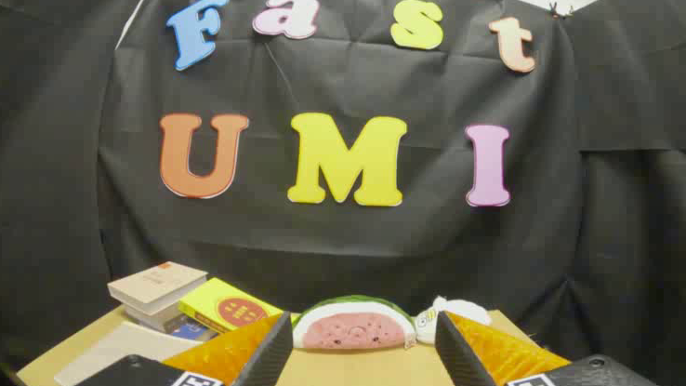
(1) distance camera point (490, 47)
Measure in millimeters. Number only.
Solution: 887
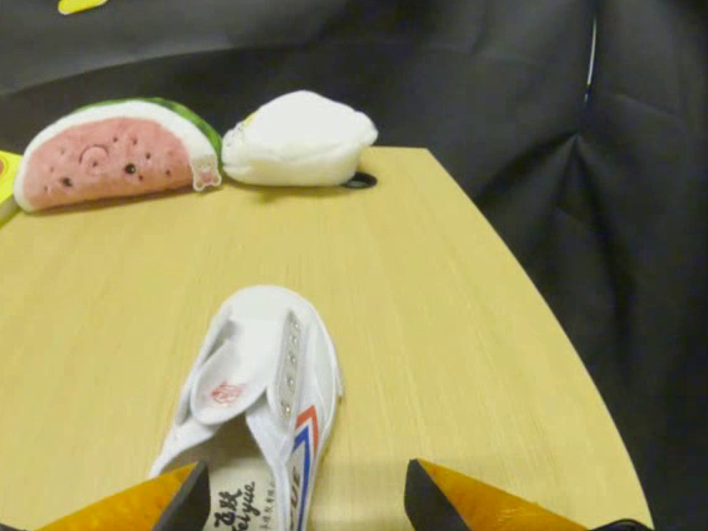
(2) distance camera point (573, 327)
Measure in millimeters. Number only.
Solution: 776
